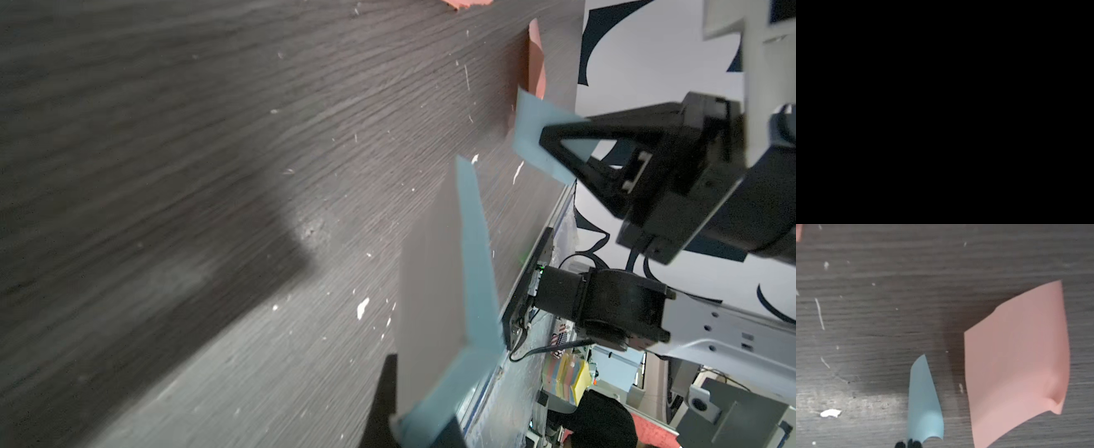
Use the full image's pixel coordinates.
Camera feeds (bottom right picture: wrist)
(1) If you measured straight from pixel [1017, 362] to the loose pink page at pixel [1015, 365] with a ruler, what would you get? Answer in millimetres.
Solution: 3 millimetres.
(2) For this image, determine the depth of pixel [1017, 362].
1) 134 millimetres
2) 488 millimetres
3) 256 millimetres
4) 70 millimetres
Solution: 1)
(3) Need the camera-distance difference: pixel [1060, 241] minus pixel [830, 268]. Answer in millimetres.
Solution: 26 millimetres.
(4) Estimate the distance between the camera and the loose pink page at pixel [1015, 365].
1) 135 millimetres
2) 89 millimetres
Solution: 1)
